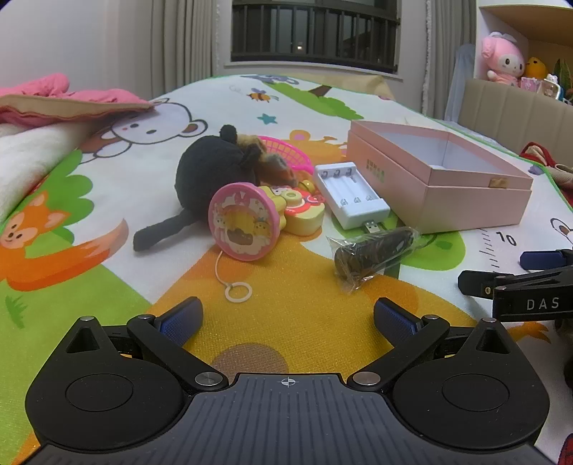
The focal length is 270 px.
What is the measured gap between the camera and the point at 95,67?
84.3 centimetres

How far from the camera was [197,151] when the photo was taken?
210mm

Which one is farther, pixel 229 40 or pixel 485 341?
pixel 229 40

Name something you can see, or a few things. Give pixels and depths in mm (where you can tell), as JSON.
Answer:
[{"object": "pink pull-string toy", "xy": [242, 224]}, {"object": "black plush toy", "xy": [211, 172], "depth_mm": 201}, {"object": "bagged dark cylinder", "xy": [372, 256], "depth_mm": 171}, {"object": "white battery charger", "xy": [348, 195], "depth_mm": 249}]

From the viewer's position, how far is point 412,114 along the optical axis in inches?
27.45

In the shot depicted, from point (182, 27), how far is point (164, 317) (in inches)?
85.26

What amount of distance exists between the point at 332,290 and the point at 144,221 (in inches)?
7.27

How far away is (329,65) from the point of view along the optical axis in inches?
71.26

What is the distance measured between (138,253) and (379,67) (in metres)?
2.35

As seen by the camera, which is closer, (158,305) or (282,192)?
(158,305)

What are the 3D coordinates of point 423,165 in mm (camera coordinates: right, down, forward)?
(118, -61, 207)

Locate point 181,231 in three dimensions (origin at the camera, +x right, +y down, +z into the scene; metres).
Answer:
(-0.092, -0.004, 0.219)

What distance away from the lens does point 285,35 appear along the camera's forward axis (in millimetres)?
1703

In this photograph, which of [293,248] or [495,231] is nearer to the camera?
[293,248]

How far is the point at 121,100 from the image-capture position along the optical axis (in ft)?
1.40

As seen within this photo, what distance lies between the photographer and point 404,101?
196.1cm

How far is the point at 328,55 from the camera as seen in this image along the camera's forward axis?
5.945 feet

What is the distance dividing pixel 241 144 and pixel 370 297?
169mm
